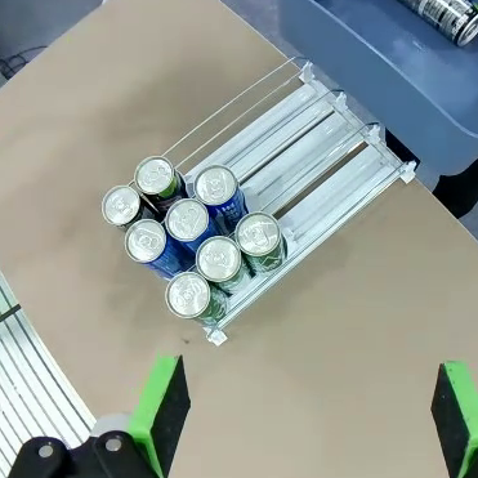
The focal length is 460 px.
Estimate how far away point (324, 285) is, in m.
0.65
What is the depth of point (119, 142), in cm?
70.3
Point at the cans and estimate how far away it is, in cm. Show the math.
Position in the image: (190, 244)
Edges: (174, 237), (207, 210)
Span in pixels = √((207 − 174)² + (237 − 210)²) = 43 px
True span ≈ 4.9 cm
Depth = focal length × true span ÷ span in pixels = 460 × 4.9 ÷ 43 = 52.4 cm
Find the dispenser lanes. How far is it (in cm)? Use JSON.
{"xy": [304, 139], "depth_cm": 69.0}
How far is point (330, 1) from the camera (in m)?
0.51
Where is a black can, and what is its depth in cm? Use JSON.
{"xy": [446, 4], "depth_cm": 45.5}
